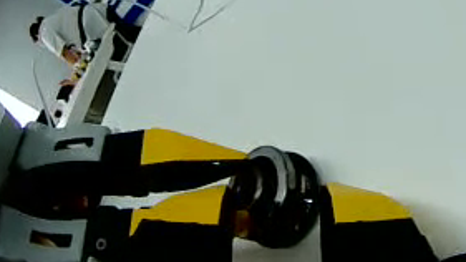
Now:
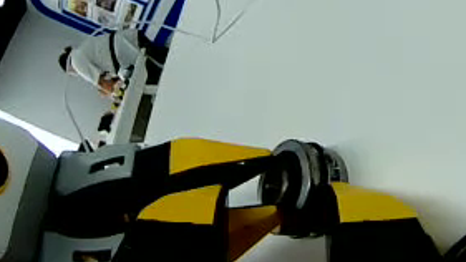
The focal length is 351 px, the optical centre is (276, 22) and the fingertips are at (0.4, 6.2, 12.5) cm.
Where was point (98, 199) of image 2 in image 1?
[61, 179]
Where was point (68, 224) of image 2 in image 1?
[27, 201]
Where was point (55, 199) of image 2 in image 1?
[15, 173]
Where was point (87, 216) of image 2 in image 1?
[47, 195]
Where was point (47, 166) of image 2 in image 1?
[11, 137]
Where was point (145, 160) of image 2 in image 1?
[114, 145]
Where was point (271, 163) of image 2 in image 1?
[244, 166]
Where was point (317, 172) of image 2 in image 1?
[293, 181]
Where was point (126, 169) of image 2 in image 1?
[94, 152]
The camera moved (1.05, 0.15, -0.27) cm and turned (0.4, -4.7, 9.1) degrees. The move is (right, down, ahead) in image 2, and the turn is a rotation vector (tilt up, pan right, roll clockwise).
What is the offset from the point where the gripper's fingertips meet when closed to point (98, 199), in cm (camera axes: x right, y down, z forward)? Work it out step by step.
Same point in image 1: (61, 179)
Lens distortion: too large to triangulate
Depth by eye ≈ 15.0 cm
Right of the camera ≈ -9.3 cm
Down from the camera ≈ 9.3 cm
Offset = (right, down, depth) - fingertips = (-9.3, 9.3, 15.0) - (0.4, 6.2, 12.5) = (-9.7, 3.1, 2.5) cm
Between the fingers? no
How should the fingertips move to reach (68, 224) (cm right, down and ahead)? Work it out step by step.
Same point in image 1: (27, 201)
Lens distortion: too large to triangulate
Depth by eye ≈ 14.2 cm
Right of the camera ≈ -11.2 cm
Down from the camera ≈ 10.9 cm
Offset = (right, down, depth) - fingertips = (-11.2, 10.9, 14.2) - (0.4, 6.2, 12.5) = (-11.6, 4.7, 1.7) cm
Between the fingers? no
